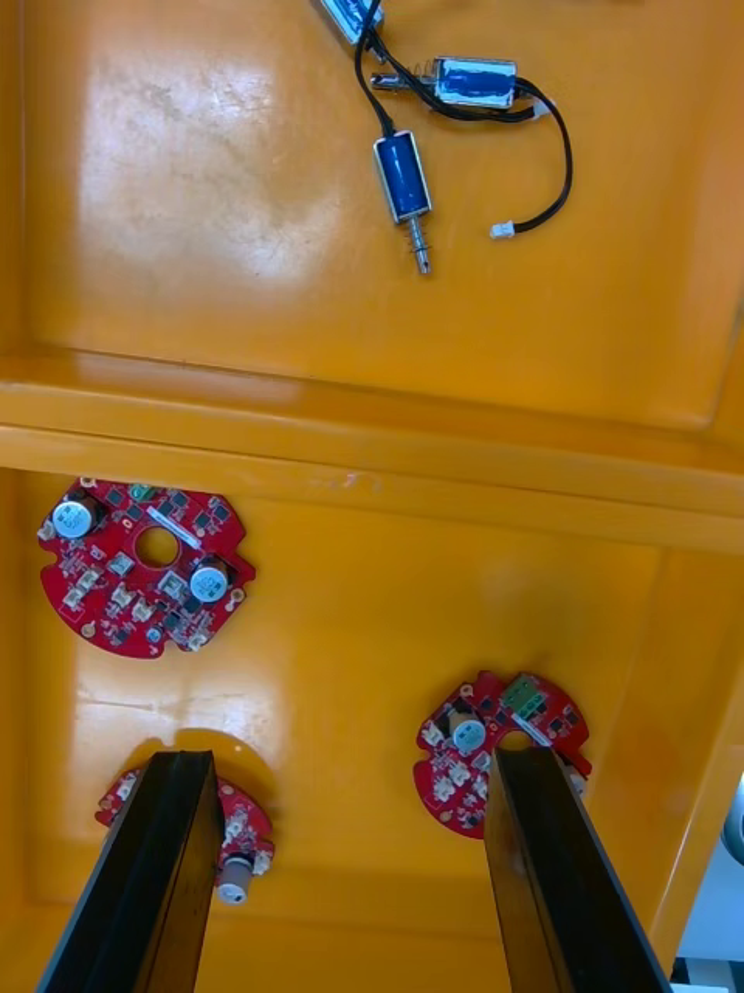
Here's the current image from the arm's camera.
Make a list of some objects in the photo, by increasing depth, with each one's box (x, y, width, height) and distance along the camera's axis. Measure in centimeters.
yellow plastic bin: [0, 0, 744, 993], 20.8 cm
blue solenoid: [370, 57, 148, 53], 22.2 cm
blue solenoid: [374, 130, 58, 145], 23.1 cm
red circuit board: [39, 479, 217, 180], 27.4 cm
red circuit board: [414, 672, 178, 167], 30.1 cm
red circuit board: [95, 768, 179, 118], 30.4 cm

